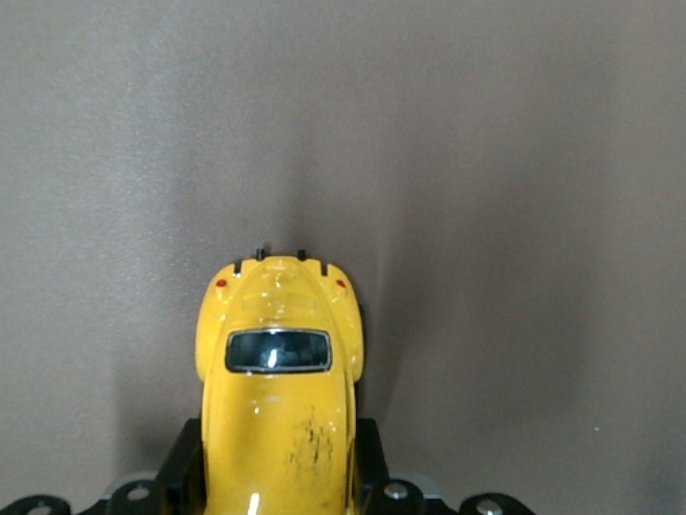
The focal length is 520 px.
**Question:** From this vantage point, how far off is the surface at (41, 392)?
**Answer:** 0.149 m

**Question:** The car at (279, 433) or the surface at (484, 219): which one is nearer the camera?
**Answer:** the car at (279, 433)

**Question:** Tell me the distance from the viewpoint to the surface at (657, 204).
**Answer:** 0.169 m

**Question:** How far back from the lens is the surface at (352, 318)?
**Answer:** 0.147 m

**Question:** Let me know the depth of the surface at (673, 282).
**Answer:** 0.173 m

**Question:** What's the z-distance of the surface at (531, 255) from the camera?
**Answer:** 0.165 m

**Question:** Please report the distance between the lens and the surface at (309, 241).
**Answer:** 0.155 m

